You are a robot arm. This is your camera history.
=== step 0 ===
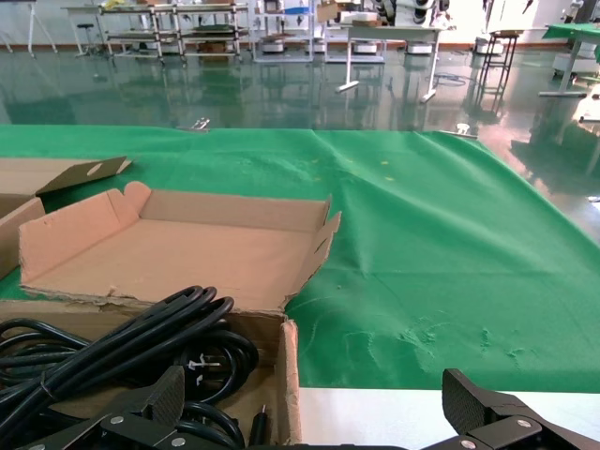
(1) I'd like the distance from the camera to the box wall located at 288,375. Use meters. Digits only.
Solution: 0.21
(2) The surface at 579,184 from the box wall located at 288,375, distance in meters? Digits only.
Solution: 2.46
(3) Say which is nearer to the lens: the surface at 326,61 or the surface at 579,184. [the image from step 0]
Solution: surface at 579,184
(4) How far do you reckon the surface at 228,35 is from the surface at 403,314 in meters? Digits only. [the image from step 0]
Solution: 5.27
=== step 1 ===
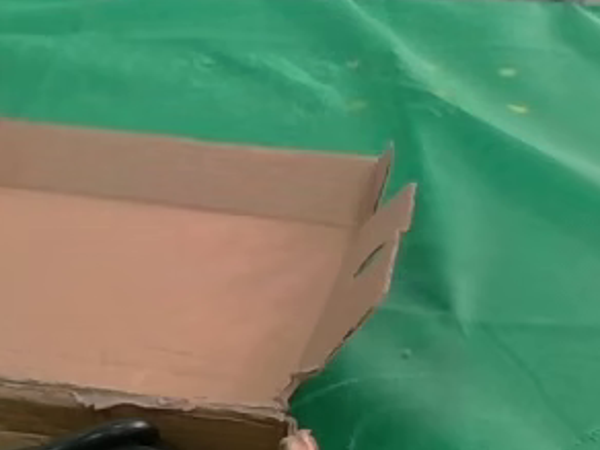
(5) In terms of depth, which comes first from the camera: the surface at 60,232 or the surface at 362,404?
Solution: surface at 362,404
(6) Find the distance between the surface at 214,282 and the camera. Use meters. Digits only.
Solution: 0.35
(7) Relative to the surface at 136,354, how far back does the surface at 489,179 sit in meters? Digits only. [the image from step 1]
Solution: 0.16
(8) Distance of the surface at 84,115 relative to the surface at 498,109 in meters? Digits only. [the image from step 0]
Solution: 3.68
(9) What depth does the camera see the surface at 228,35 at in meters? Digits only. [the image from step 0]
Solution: 4.79
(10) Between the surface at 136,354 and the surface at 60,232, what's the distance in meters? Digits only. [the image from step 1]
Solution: 0.12
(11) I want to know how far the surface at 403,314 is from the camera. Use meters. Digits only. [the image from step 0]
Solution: 0.31
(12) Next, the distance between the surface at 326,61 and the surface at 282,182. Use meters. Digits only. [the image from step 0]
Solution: 4.59
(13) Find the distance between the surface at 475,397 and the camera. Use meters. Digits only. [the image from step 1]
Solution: 0.32
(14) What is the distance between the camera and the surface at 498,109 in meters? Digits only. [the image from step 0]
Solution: 3.20
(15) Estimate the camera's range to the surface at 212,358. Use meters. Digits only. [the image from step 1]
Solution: 0.29
